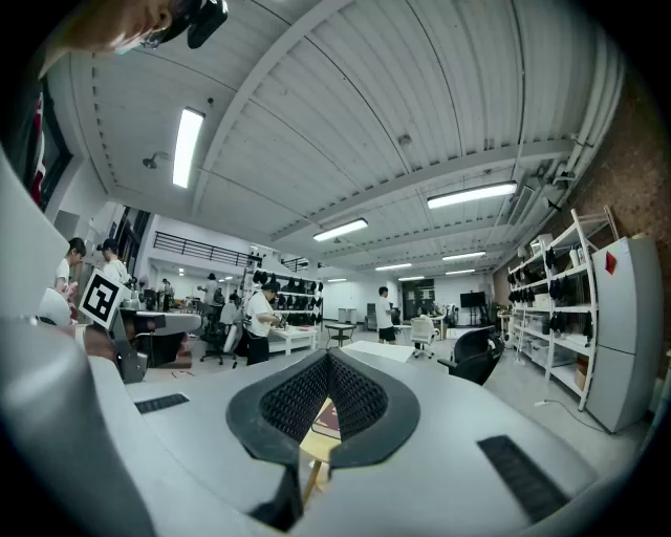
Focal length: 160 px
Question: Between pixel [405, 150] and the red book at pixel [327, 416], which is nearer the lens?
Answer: The red book at pixel [327, 416].

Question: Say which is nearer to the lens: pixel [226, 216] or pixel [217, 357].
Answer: Pixel [217, 357].

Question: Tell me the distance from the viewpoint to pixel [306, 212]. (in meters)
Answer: ~2.96 meters.

